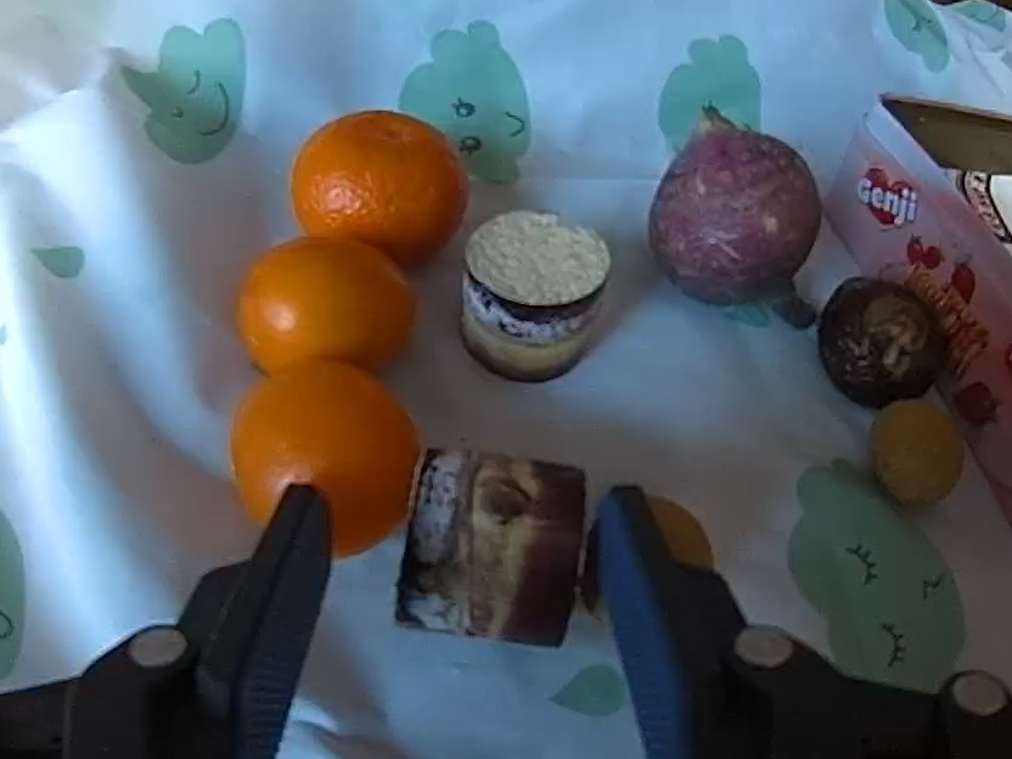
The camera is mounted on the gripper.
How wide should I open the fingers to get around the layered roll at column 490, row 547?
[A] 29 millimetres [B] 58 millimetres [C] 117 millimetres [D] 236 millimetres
A
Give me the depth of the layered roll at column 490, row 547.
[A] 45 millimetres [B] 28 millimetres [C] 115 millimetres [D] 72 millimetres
C
